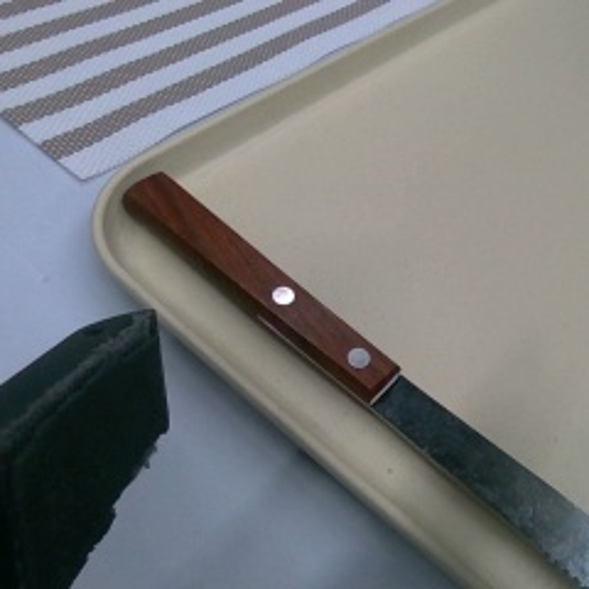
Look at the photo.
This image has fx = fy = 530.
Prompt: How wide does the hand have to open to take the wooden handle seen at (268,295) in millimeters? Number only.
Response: 14

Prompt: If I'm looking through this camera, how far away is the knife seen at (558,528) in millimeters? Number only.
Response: 126

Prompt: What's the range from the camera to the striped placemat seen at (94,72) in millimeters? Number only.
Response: 212

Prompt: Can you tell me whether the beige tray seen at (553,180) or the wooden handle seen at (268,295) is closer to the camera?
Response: wooden handle

